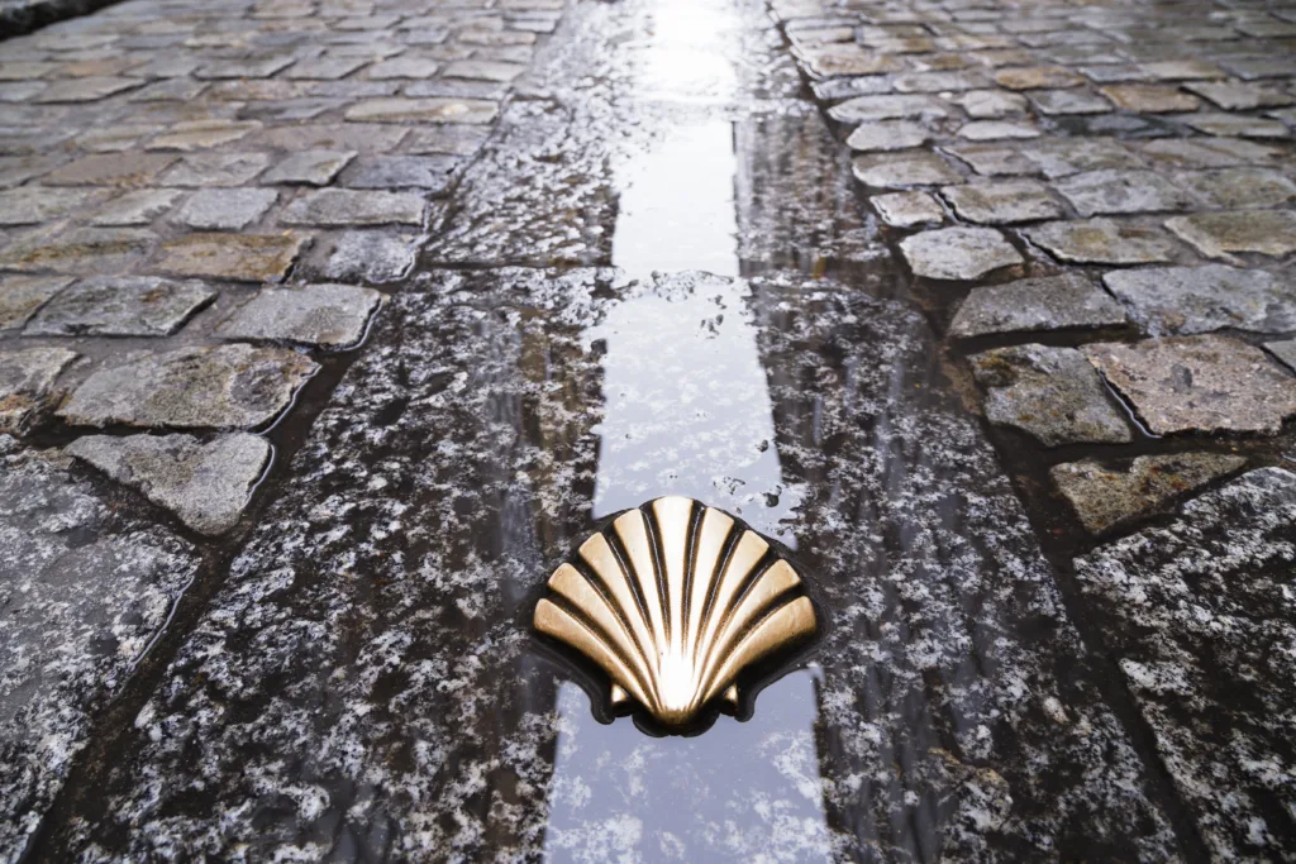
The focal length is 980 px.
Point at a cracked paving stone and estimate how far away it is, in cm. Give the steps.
Position in the image: (193, 387)
Opposite edges: (60, 409), (317, 370)
Span in the image = √((317 − 60)² + (409 − 370)²) = 260 px
True span ≈ 15.4 cm
Depth = focal length × true span ÷ span in the image = 980 × 15.4 ÷ 260 = 58.0 cm
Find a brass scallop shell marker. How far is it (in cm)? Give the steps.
Position in the image: (676, 606)
Opposite edges: (535, 606), (813, 606)
Span in the image = 813 − 535 = 278 px
True span ≈ 12.0 cm
Depth = focal length × true span ÷ span in the image = 980 × 12.0 ÷ 278 = 42.3 cm
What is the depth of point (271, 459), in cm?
52.8
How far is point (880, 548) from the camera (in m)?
0.462
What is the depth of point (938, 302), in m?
0.654
